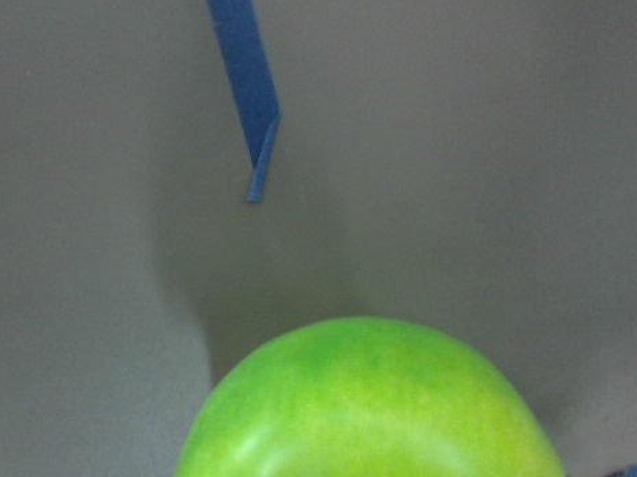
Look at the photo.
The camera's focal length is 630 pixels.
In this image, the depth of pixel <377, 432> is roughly 11.3 centimetres.
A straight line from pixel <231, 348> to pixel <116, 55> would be 7.7 centimetres long.
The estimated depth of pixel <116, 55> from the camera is 15.1 centimetres.
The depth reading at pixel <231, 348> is 16.4 centimetres.
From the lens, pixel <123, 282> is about 16.2 centimetres away.
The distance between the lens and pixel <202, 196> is 15.7 centimetres.
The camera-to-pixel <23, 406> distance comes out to 16.9 centimetres.
